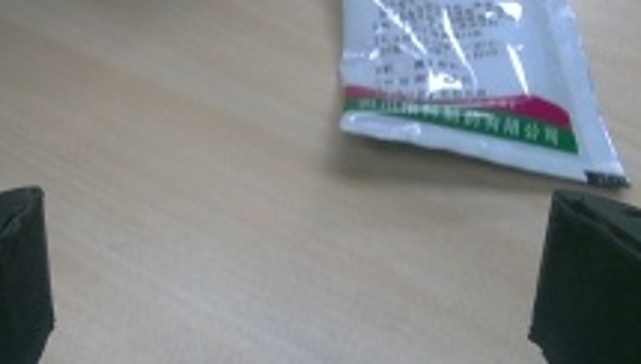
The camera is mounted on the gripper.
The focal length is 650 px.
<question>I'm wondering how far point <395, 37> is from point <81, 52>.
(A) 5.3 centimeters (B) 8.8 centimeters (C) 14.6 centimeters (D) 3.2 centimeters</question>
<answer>B</answer>
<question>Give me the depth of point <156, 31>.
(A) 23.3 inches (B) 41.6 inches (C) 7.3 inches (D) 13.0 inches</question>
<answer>C</answer>
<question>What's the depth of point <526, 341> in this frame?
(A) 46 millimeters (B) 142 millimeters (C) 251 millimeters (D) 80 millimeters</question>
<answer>B</answer>
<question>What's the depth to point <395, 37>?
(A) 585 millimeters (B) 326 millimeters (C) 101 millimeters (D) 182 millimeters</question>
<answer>D</answer>
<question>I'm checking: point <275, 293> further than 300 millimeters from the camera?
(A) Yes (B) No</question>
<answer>B</answer>
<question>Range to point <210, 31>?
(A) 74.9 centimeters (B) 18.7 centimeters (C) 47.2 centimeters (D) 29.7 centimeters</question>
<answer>B</answer>
